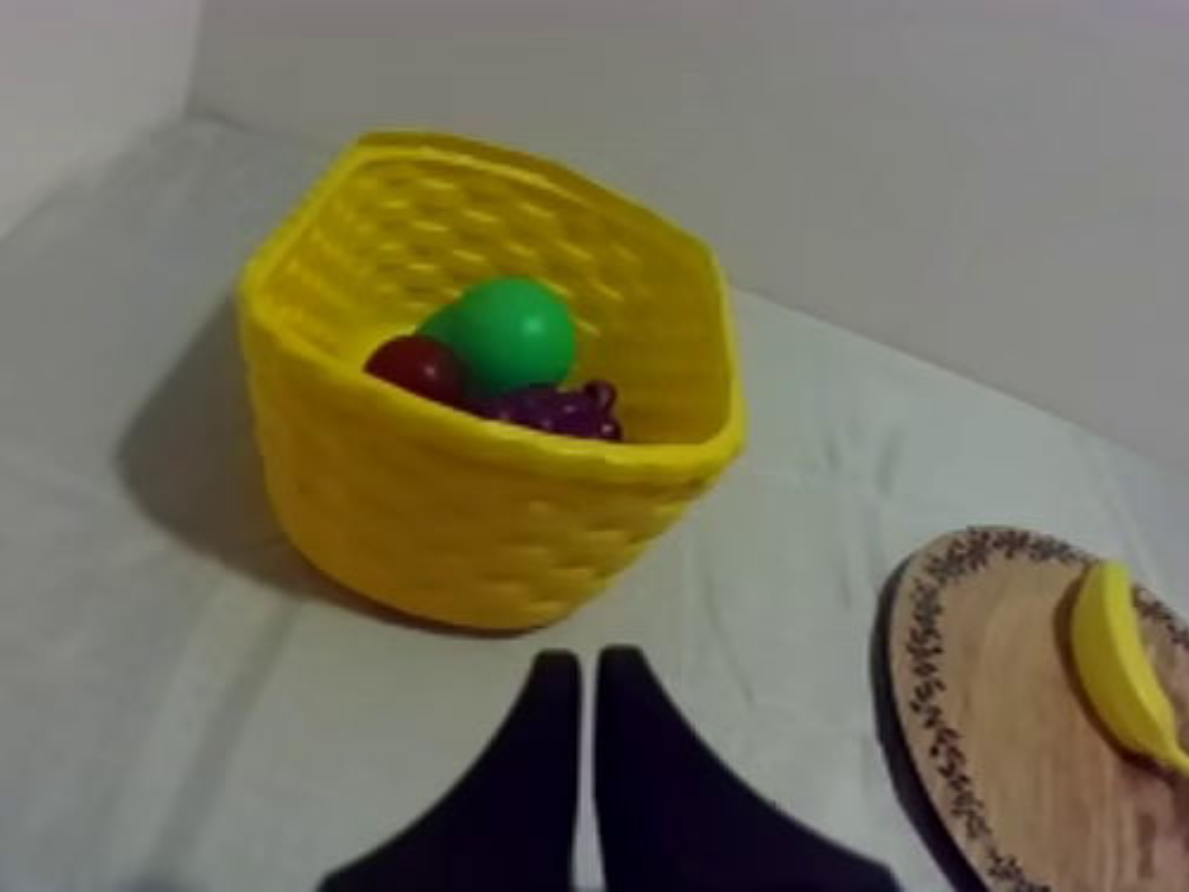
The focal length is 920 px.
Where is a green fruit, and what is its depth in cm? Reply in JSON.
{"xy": [504, 326], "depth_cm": 43.0}
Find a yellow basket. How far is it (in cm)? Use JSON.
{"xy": [475, 518], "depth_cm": 30.6}
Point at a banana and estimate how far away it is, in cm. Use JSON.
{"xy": [1123, 689], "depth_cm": 39.7}
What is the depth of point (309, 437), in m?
0.300
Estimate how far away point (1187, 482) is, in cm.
68.2
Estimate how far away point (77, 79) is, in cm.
51.2
